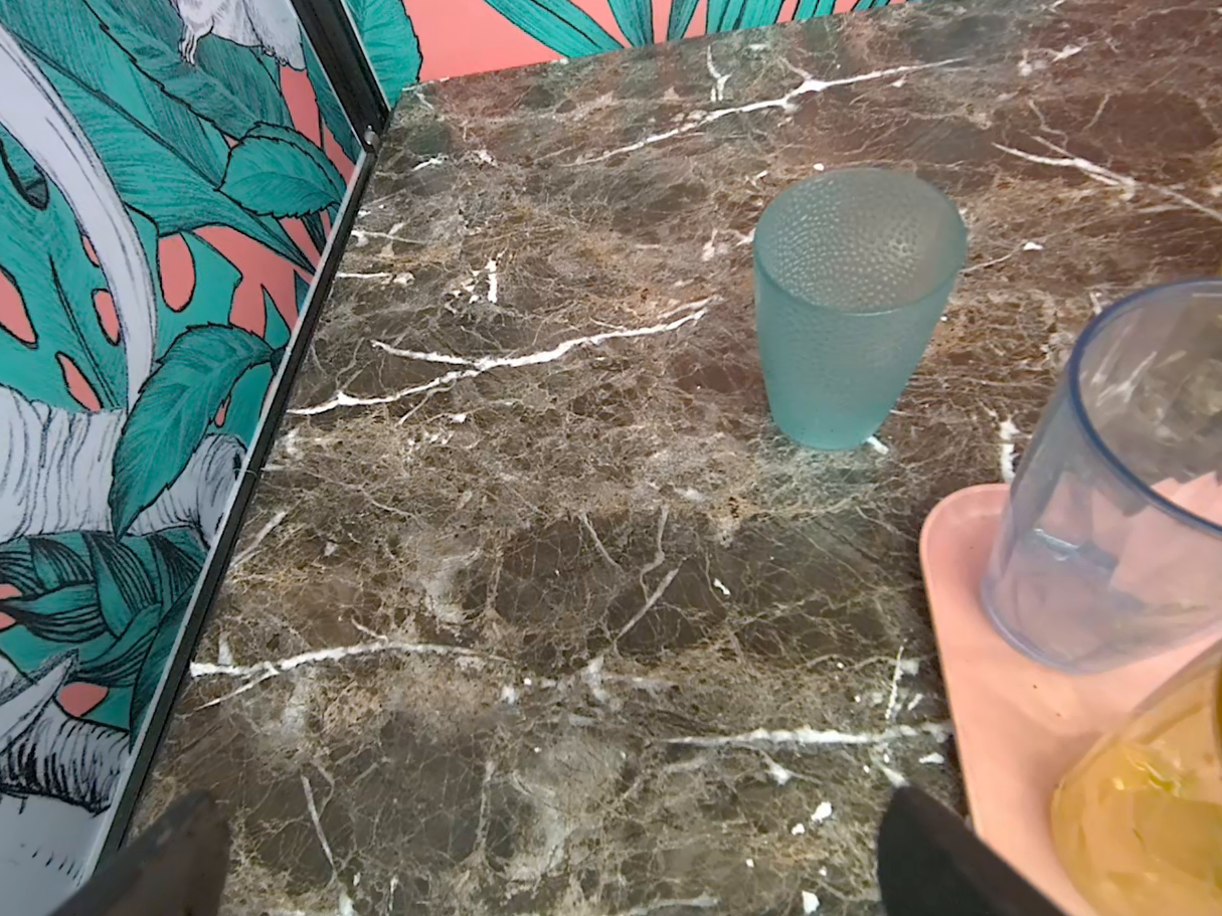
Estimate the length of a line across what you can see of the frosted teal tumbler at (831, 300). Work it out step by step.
Physical span ~ 7.4 cm
Edge pixels: (755, 268), (928, 340)
Span in the image = sqrt((928 - 755)**2 + (340 - 268)**2) = 187 px
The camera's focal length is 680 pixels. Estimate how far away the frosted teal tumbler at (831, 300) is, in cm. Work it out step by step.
Depth = focal length * physical span / span in the image = 680 * 7.4 / 187 = 26.9 cm
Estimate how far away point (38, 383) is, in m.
0.36
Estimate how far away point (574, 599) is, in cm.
34.6
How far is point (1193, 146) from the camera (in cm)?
39.8
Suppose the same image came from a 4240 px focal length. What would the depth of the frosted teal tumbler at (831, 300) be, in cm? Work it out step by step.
Depth = focal length * physical span / span in the image = 4240 * 7.4 / 187 = 167.8 cm
